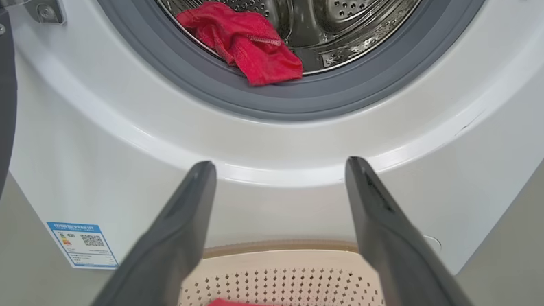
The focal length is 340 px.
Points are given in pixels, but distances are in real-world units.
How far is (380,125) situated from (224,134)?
0.16 m

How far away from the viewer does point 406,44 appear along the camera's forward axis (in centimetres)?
29.0

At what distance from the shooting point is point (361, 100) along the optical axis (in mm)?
309

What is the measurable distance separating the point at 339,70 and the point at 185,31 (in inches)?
6.36

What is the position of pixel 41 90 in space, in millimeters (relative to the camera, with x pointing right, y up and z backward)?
(-192, 52, -281)

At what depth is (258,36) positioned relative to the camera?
13.78 inches

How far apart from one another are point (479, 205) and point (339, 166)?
183 millimetres

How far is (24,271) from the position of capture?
0.50 m

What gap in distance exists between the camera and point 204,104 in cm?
31.8

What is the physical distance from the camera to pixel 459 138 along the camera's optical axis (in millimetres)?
321

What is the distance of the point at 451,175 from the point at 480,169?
0.03 m

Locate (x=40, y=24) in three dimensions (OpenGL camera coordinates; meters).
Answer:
(-0.184, 0.102, -0.261)

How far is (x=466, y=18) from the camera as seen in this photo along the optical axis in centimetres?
25.6

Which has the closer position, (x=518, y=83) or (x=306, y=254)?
(x=518, y=83)

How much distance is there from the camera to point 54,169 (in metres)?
0.34

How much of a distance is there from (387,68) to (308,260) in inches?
9.81

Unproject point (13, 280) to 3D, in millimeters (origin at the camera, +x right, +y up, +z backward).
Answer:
(-355, -175, -491)

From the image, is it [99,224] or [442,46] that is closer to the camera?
[442,46]

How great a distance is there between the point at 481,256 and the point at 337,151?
0.37m

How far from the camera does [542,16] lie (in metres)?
0.25
